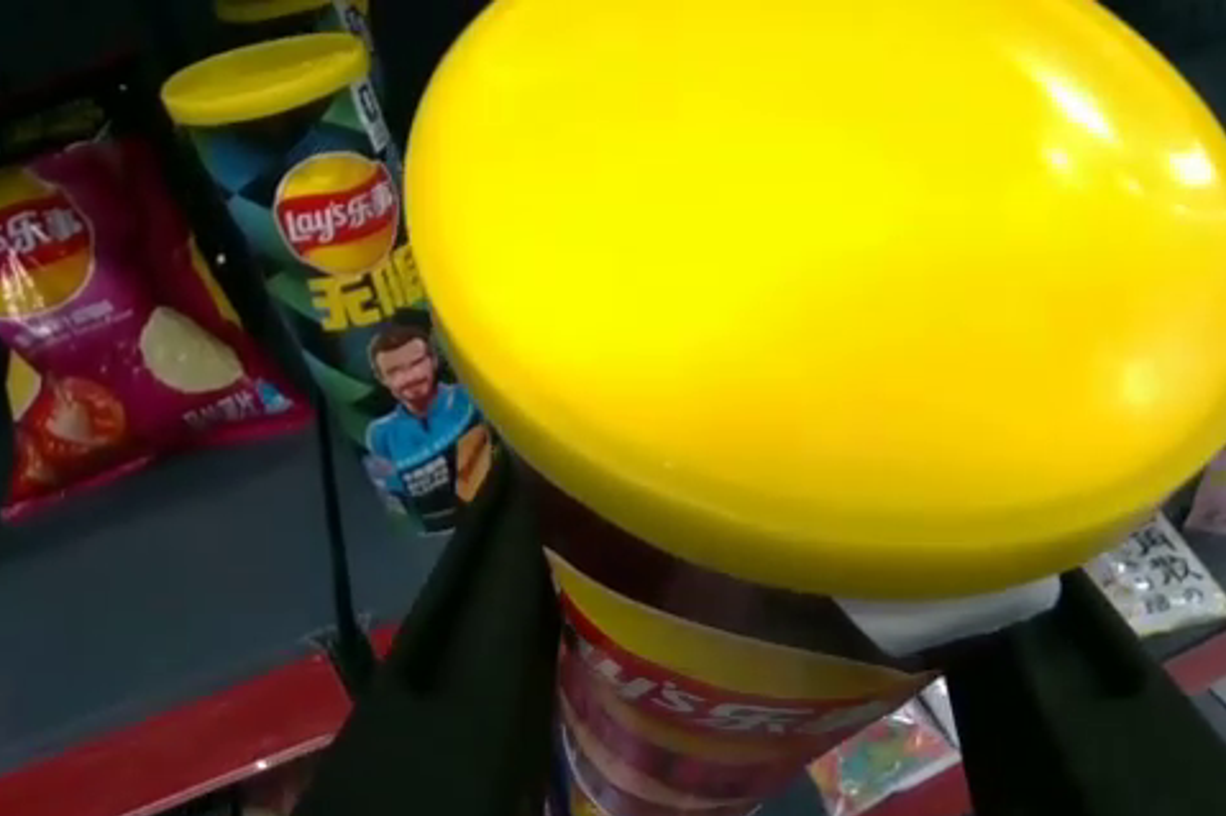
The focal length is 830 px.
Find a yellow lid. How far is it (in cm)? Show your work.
Pixel: (254, 80)
Endpoints: (164, 104), (365, 54)
Apparent size = sqrt((365 - 164)^2 + (104 - 54)^2) = 207 px
Real size: about 6.7 cm
Depth = focal length * real size / apparent size = 830 * 6.7 / 207 = 26.9 cm
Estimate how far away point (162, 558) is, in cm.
41.2
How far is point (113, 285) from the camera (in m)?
0.431
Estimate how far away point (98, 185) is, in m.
0.433
